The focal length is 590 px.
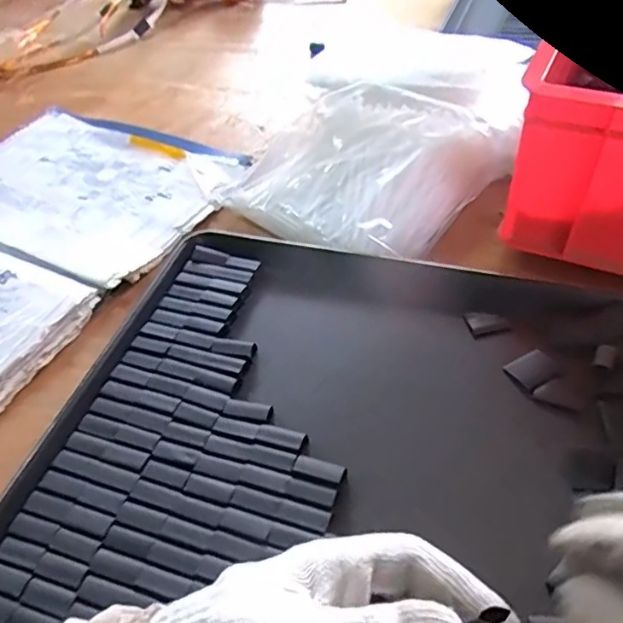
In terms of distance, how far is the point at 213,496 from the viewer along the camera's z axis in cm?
37.1

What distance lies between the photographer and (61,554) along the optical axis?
354 mm

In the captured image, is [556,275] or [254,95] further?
[254,95]

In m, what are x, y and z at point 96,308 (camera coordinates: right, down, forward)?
(-0.184, -0.003, 0.508)

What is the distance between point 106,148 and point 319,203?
30.1 centimetres

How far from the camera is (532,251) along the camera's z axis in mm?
495

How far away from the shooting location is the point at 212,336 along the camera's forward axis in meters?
0.47

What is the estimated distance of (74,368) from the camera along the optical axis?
482mm

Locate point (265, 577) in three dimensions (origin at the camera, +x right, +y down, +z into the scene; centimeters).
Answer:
(-1.9, 11.0, 24.4)

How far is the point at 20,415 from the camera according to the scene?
448mm

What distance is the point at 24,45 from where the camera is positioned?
0.86 meters

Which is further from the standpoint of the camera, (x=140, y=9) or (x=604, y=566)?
(x=140, y=9)

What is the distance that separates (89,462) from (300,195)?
11.76 inches

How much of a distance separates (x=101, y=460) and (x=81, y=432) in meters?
0.03

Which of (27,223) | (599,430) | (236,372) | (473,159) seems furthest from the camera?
(27,223)

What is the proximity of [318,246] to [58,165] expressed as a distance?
35.3 centimetres

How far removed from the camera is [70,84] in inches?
32.80

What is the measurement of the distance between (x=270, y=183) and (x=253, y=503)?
1.047 ft

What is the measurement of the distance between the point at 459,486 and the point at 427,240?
22.1 cm

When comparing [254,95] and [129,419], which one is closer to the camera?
[129,419]

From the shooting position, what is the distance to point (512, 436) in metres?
0.40

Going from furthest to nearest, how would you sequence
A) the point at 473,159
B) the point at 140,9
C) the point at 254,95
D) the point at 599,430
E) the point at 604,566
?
the point at 140,9
the point at 254,95
the point at 473,159
the point at 599,430
the point at 604,566

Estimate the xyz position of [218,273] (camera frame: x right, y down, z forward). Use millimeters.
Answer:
(-80, -33, 512)
